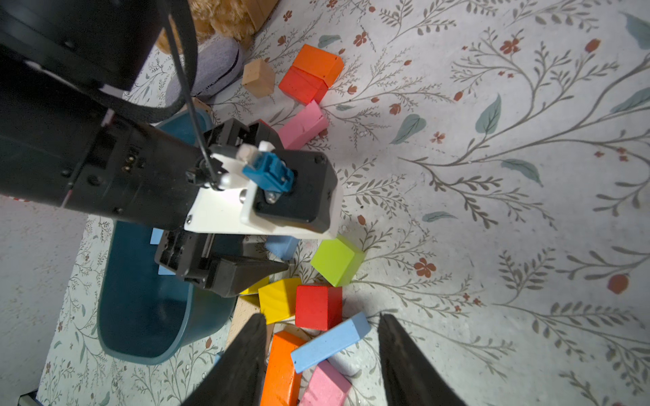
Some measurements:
### In the gripper frame, what is the left/right and up/down move toward the long blue bar near column 330, row 343?
1: 0cm right, 8cm down
2: 0cm right, 8cm up
1

### How much does the wrist need to advance for the fingertips to be even with the long blue bar near column 330, row 343?
1: 6cm
2: 9cm
3: 4cm
3

